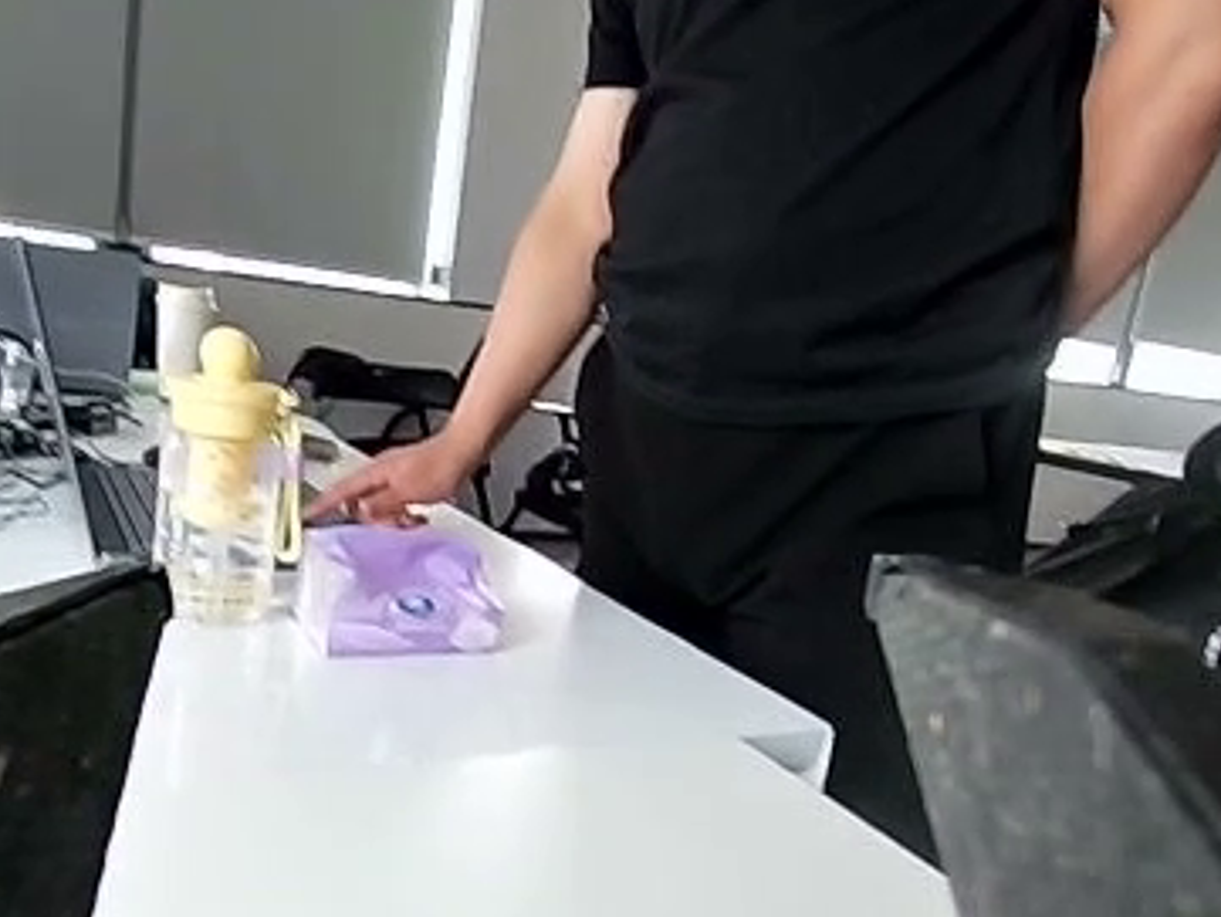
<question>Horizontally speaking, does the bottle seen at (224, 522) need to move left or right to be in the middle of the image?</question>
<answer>Right</answer>
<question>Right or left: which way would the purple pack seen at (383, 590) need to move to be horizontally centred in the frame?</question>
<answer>Right</answer>
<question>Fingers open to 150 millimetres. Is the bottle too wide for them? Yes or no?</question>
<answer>No</answer>
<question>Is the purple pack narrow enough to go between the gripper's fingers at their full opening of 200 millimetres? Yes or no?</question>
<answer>Yes</answer>
